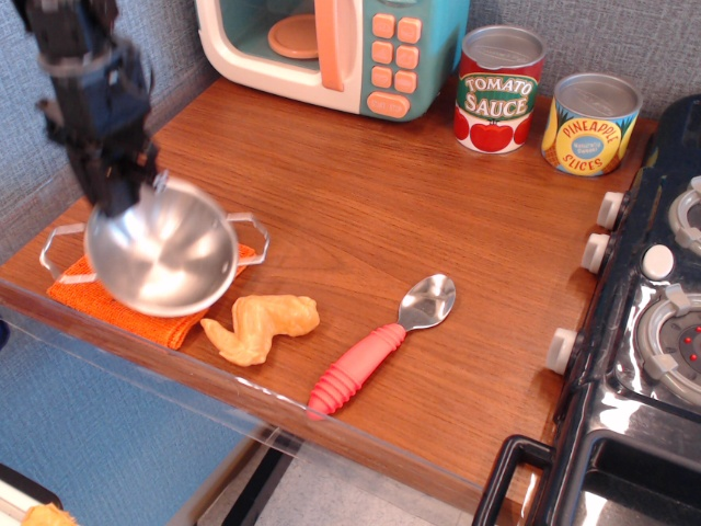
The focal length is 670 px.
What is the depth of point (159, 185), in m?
0.40
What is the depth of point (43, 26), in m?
0.35
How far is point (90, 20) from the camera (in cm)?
35.8
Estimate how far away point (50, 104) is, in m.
0.42
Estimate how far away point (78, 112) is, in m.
0.38
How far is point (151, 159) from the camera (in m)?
0.39
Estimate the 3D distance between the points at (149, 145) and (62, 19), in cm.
7.7
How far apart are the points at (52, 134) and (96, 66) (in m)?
0.09
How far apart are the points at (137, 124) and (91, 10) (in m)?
0.07
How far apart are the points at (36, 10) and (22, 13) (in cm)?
1.3
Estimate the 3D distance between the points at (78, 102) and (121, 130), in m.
0.03
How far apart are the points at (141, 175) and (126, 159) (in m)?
0.02
